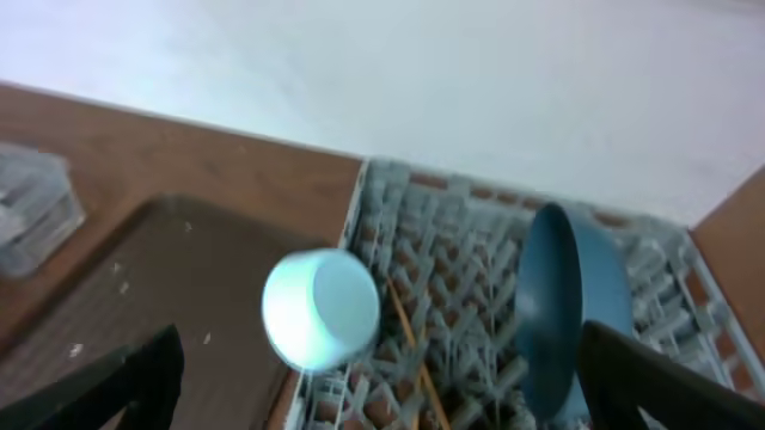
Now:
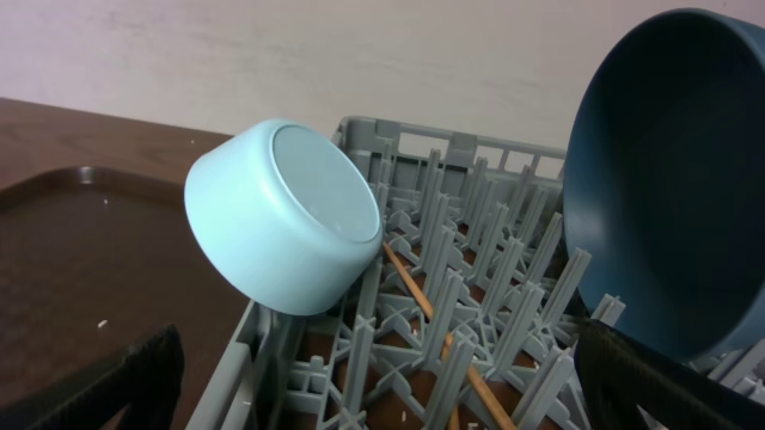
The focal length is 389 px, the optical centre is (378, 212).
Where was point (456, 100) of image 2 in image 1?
[464, 128]
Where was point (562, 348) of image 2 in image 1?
[501, 364]
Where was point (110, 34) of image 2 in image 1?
[167, 56]
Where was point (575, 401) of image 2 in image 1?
[495, 407]
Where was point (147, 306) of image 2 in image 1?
[231, 324]
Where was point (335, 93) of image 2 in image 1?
[359, 114]
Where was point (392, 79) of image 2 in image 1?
[409, 107]
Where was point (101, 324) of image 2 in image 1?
[206, 340]
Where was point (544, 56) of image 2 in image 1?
[545, 99]
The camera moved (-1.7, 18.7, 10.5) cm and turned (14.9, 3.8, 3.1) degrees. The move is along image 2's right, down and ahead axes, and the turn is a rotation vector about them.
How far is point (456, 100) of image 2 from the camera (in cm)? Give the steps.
Same point in image 1: (464, 128)
Lens distortion: small
With the camera's turn undone = (464, 128) rotated by (-14.9, -3.8, -3.1) degrees = (434, 227)
Shift in y = 227 - 100 = 127 px
Pixels from centre = 227 - 212 = 15 px
Depth = (focal length * move down - pixels from centre * move ahead) / shift = (389 * 18.7 - 15 * 10.5) / 127 = (7274.3 - 157.5) / 127 = 7116.8 / 127 = 56.0 cm
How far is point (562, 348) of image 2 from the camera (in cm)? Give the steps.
Same point in image 1: (501, 364)
Lens distortion: small
With the camera's turn undone = (501, 364) rotated by (-14.9, -3.8, -3.1) degrees = (501, 484)
Shift in y = 484 - 348 = 136 px
Pixels from centre = 484 - 212 = 272 px
Depth = (focal length * move down - pixels from centre * move ahead) / shift = (389 * 18.7 - 272 * 10.5) / 136 = (7274.3 - 2856) / 136 = 4418.3 / 136 = 32.5 cm
